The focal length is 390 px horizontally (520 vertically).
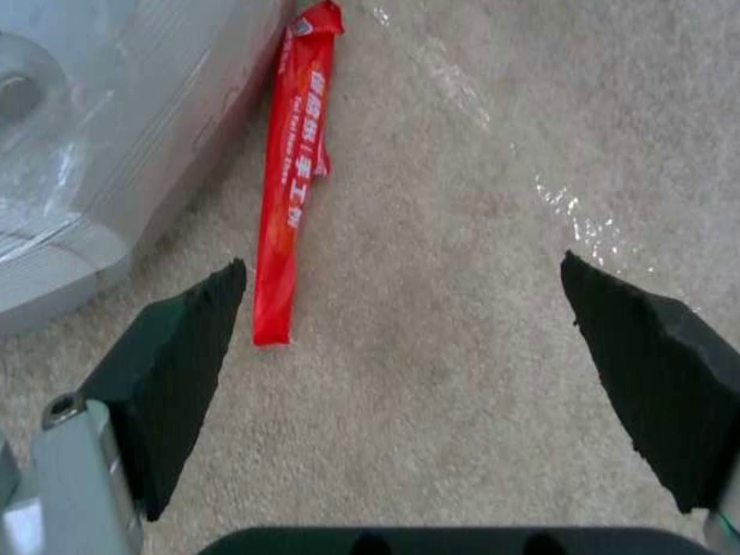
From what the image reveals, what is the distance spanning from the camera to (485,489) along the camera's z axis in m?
0.336

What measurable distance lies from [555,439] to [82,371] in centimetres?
39.3

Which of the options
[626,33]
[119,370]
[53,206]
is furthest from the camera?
[626,33]

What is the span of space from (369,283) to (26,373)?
0.864 ft

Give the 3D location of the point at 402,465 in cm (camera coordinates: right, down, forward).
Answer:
(2.7, 11.8, 32.7)

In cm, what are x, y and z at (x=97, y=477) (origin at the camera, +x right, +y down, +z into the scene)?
(-4.3, 2.4, 6.2)

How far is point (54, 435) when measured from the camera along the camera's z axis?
66 mm

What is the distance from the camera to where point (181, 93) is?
21.2cm

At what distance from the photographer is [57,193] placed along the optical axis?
195mm

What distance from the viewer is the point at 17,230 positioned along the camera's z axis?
0.193 meters

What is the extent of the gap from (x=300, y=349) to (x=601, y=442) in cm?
28.1

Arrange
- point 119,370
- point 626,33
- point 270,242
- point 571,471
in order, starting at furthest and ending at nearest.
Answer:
point 626,33 → point 571,471 → point 270,242 → point 119,370

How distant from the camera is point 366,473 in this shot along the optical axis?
32.2cm

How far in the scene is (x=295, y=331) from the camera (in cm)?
32.3

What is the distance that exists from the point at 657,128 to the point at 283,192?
0.387 metres

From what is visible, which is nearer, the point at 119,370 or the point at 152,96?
the point at 119,370

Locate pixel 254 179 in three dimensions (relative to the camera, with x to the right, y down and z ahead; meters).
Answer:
(-0.099, -0.063, 0.332)

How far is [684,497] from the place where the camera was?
7.8 centimetres

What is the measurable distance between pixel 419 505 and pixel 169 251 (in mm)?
259

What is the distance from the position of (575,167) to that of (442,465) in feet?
0.827

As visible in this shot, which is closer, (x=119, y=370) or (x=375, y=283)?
(x=119, y=370)

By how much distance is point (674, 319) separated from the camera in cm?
8.4
